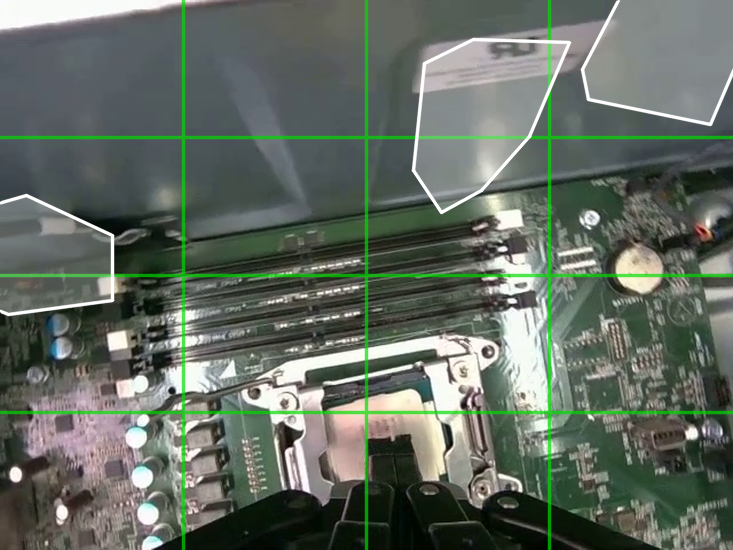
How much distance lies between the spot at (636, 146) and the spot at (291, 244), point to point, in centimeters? roughly 12.8 cm
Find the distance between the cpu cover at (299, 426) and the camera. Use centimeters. roughly 17.6 cm
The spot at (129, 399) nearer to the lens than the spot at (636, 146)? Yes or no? no
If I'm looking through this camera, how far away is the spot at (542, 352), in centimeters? roughly 18.5 cm
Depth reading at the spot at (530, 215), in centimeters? roughly 18.7 cm
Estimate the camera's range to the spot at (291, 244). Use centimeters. roughly 18.1 cm
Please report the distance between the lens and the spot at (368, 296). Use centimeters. roughly 18.1 cm
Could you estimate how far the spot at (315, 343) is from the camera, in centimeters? roughly 18.0 cm
